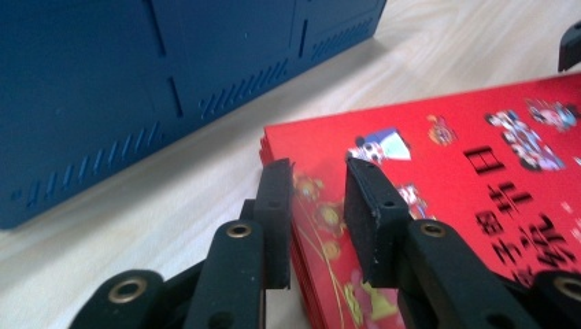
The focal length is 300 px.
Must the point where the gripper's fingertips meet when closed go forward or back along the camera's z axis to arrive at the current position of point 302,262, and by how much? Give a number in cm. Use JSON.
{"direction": "back", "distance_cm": 2.0}

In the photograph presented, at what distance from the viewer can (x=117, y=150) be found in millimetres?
135

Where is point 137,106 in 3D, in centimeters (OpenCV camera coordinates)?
(-6.5, -2.5, 12.7)

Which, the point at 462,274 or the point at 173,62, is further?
the point at 173,62

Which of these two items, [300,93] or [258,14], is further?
[300,93]

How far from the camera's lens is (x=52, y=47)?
0.091m

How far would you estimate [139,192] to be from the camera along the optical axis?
0.142 metres

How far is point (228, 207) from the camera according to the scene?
0.143 meters

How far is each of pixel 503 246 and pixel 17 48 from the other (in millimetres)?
163

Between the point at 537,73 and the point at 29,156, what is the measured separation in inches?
12.88

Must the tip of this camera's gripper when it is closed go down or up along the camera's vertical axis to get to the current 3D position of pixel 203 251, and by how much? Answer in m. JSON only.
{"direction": "down", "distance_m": 0.031}

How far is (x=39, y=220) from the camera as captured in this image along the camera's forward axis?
129 millimetres

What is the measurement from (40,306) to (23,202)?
0.042m

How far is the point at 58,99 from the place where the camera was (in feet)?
0.334

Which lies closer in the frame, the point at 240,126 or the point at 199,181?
the point at 199,181

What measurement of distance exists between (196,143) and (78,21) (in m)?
0.078

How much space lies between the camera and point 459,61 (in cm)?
23.2

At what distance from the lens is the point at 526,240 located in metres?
0.102

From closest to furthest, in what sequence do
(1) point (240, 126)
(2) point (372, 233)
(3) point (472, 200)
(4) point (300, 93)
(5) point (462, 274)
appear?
(5) point (462, 274) → (2) point (372, 233) → (3) point (472, 200) → (1) point (240, 126) → (4) point (300, 93)

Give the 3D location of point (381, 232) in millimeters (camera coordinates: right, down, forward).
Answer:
(23, 17, 75)

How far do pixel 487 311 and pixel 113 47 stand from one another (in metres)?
0.127

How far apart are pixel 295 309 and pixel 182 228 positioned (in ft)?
0.199

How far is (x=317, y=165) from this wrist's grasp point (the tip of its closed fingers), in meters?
0.009

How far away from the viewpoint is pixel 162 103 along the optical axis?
0.135m

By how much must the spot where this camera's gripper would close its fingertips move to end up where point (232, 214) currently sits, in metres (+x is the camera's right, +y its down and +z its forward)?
(-0.037, 0.016, 0.028)

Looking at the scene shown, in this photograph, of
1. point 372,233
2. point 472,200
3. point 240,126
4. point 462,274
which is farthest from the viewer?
point 240,126

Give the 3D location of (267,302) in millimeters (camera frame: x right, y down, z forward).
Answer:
(-9, 56, 121)
